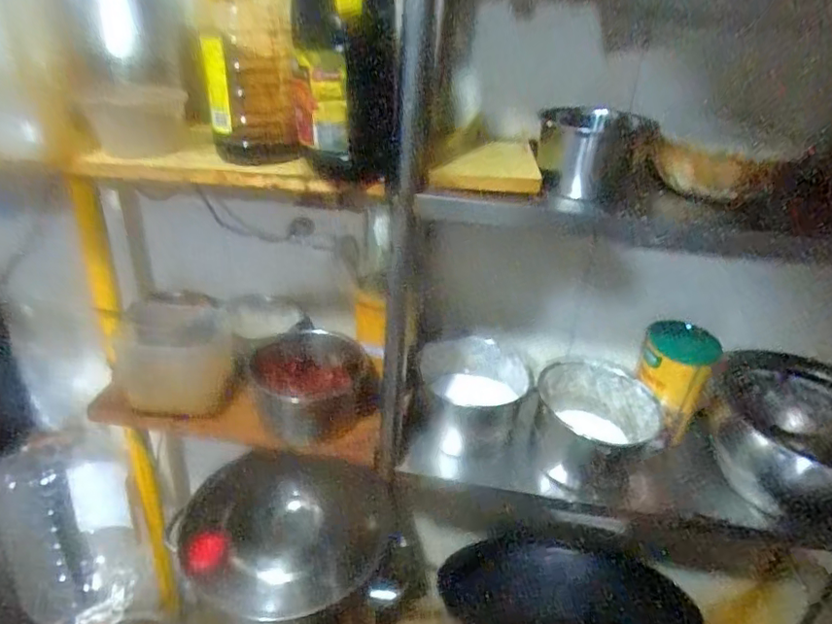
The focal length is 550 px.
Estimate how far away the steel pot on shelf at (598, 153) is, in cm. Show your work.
Edge pixels: (539, 134), (659, 134)
Real size ≈ 15.0 cm
Apparent size = 659 − 539 = 120 px
Distance from the camera = focal length × real size / apparent size = 550 × 15.0 / 120 = 68.8 cm
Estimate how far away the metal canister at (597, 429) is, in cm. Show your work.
Edge pixels: (596, 360), (596, 499)
Real size ≈ 21.7 cm
Apparent size = 499 − 360 = 139 px
Distance from the camera = focal length × real size / apparent size = 550 × 21.7 / 139 = 85.9 cm
